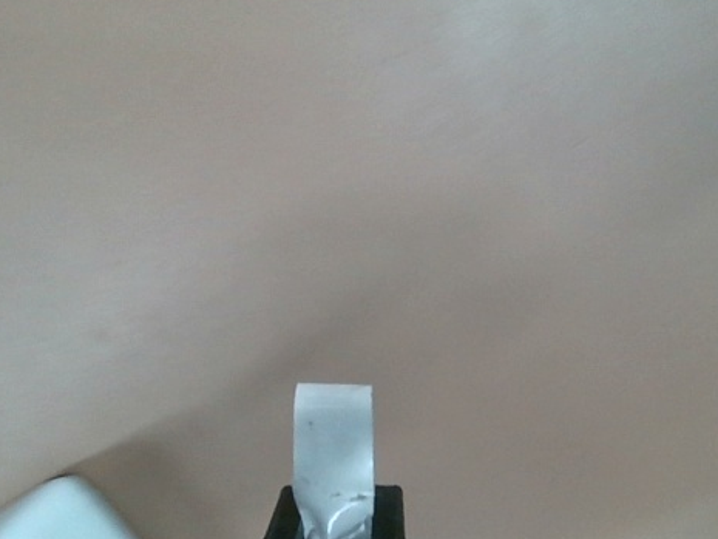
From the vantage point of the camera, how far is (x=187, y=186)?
39.3 cm

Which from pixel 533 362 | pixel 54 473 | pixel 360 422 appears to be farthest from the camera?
pixel 54 473

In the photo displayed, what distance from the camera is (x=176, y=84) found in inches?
14.91

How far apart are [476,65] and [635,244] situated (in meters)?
0.149

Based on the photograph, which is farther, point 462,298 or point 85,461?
point 85,461

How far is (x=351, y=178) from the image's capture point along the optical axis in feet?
1.250

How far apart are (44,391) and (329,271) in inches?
9.17

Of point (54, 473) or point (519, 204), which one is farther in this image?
point (54, 473)

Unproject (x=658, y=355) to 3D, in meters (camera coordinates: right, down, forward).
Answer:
(0.200, 0.058, 0.387)

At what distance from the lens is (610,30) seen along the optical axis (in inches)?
13.65

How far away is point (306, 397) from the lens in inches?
5.79

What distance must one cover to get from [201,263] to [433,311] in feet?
0.517

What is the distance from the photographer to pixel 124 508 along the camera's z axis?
45.5cm

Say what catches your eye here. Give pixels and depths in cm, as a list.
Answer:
- white curved scrap (334, 447): 14.4 cm

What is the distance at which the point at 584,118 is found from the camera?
35.9cm

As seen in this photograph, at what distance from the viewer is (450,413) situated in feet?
1.346

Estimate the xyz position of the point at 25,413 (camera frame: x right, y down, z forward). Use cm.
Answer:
(-24.8, 10.7, 44.5)

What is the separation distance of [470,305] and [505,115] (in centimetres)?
12.1
